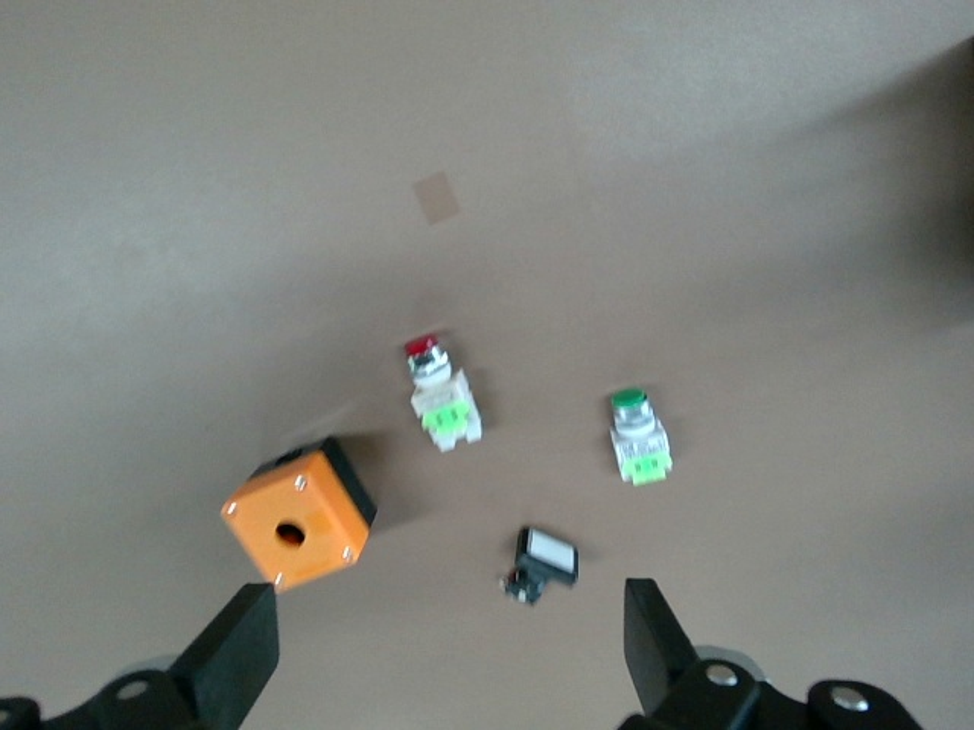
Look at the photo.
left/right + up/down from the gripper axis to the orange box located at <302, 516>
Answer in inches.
To line the gripper up with the orange box located at <302, 516> in its own frame, it should move 4.8 inches to the left and 2.3 inches down.
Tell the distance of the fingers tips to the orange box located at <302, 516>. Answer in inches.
The fingertips are 10.7 inches from the orange box located at <302, 516>.
